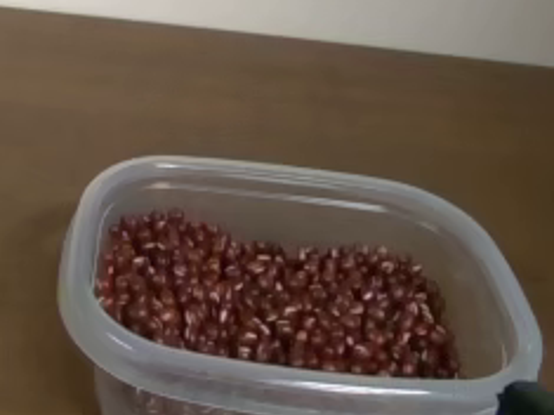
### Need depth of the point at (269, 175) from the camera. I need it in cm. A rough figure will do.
33 cm

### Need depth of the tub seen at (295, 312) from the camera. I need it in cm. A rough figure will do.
30 cm

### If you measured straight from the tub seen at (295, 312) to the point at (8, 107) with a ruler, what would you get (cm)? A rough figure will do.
26 cm

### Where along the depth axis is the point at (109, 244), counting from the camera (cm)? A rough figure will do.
29 cm

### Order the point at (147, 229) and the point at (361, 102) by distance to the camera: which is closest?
the point at (147, 229)

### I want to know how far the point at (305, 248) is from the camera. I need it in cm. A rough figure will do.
33 cm

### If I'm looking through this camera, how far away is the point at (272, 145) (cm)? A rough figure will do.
49 cm

